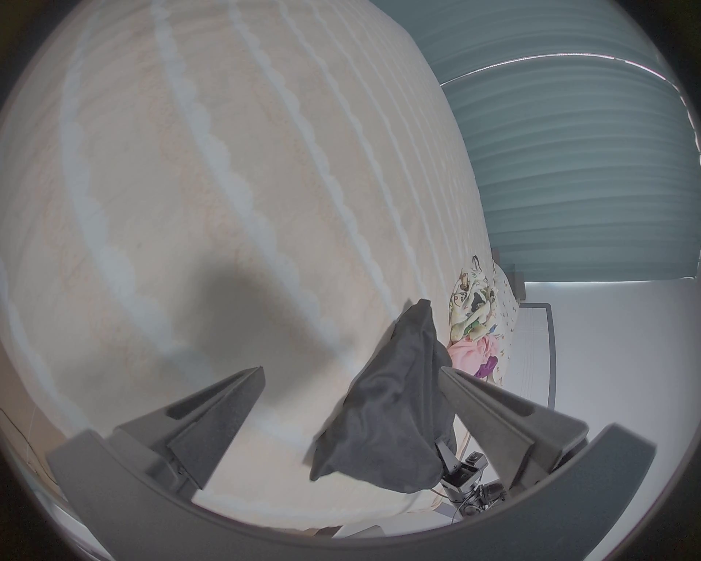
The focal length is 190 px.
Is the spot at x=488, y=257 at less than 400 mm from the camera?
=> nope
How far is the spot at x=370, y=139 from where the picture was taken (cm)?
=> Its depth is about 18.6 cm.
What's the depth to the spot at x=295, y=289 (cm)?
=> The camera is 12.3 cm from the spot at x=295, y=289.
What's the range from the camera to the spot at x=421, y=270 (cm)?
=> About 26.0 cm.
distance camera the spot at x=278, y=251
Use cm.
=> Close to 11.5 cm.
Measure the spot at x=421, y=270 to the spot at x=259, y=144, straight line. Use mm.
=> Just about 238 mm.
